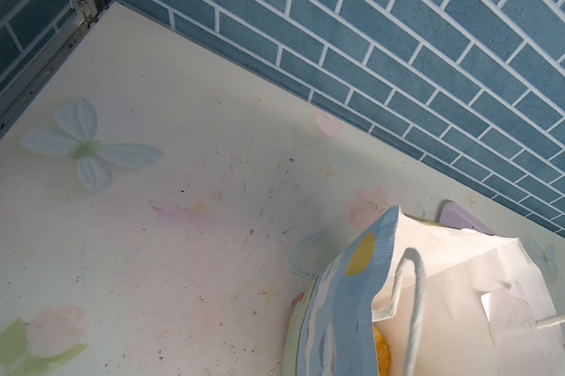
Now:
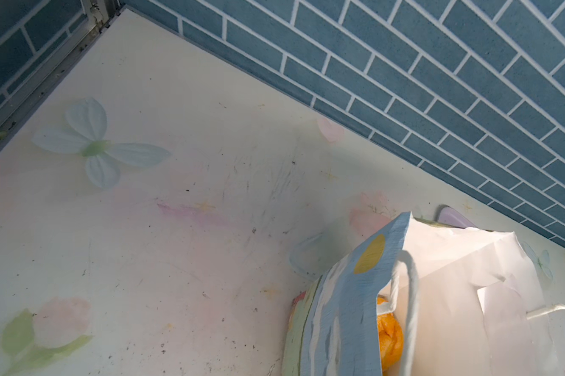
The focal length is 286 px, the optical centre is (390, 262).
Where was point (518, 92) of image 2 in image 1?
[524, 81]
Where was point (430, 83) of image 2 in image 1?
[432, 74]
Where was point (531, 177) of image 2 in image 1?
[536, 169]
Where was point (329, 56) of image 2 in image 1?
[326, 47]
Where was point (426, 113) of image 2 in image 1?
[428, 105]
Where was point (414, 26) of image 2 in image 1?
[414, 13]
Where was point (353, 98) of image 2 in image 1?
[352, 90]
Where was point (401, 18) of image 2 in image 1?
[401, 6]
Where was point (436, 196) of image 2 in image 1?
[439, 191]
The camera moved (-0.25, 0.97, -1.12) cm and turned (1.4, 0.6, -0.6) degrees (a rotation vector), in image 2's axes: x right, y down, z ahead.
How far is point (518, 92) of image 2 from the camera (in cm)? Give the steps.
Same point in image 1: (524, 81)
Lens distortion: small, but non-square pixels can throw off triangulation
Depth by eye ≈ 48.1 cm
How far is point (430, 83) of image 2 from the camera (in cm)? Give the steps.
Same point in image 1: (432, 74)
Lens distortion: small, but non-square pixels can throw off triangulation
Depth by eye ≈ 48.1 cm
